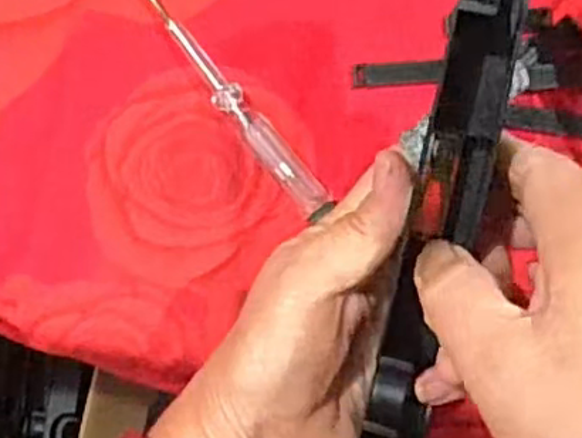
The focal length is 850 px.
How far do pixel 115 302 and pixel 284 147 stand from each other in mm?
97

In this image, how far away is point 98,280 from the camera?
0.356m

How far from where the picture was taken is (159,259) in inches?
14.10

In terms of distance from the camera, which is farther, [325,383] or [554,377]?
[325,383]

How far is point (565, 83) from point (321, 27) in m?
0.108

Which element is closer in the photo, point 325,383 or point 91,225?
point 325,383

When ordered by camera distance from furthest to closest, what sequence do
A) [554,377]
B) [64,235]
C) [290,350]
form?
1. [64,235]
2. [290,350]
3. [554,377]

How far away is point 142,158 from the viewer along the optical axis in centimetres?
36.1

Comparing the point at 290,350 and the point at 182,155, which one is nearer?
the point at 290,350

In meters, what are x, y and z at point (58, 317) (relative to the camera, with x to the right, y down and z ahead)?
(-0.098, 0.042, 0.356)

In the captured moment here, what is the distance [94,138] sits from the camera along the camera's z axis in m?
0.361

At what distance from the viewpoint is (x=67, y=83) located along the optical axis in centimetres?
36.3

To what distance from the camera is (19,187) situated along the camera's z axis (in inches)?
14.19

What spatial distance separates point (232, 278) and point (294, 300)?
5.9 centimetres

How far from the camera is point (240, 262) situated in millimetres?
358

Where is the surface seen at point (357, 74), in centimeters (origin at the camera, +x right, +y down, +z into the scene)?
(2.9, -6.3, 36.8)

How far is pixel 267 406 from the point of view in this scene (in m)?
0.307

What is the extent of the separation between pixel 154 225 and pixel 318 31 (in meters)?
0.111

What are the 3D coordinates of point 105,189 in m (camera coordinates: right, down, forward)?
(-0.079, -0.012, 0.358)

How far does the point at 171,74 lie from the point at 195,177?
4.6 cm

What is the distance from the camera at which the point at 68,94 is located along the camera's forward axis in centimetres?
36.3

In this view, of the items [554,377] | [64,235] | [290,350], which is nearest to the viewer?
[554,377]

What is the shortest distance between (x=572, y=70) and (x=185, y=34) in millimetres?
168
